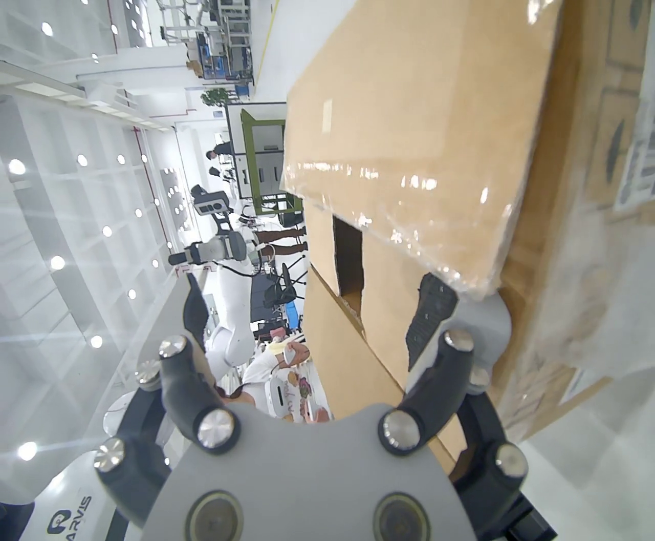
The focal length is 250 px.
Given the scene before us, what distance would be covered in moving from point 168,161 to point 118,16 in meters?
2.929

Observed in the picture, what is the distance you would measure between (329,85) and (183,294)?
16.8 centimetres

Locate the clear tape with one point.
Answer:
[409, 205]

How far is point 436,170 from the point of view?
9.2 cm

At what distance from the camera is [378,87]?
0.382ft

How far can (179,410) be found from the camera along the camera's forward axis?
63 mm

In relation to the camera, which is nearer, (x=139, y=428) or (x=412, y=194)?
(x=139, y=428)

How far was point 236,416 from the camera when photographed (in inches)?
2.40

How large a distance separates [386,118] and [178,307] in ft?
0.407

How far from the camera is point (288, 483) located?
0.167 feet

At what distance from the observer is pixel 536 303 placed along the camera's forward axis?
7.6 cm

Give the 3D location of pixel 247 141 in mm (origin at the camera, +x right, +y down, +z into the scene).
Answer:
(-466, -782, 1560)

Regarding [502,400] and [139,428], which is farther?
[502,400]

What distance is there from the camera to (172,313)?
95 millimetres

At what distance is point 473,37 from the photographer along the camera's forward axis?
7.1cm

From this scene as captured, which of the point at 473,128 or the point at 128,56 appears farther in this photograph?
the point at 128,56

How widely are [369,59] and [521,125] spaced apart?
0.094 meters

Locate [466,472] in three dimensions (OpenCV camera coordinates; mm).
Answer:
(42, 59, 64)
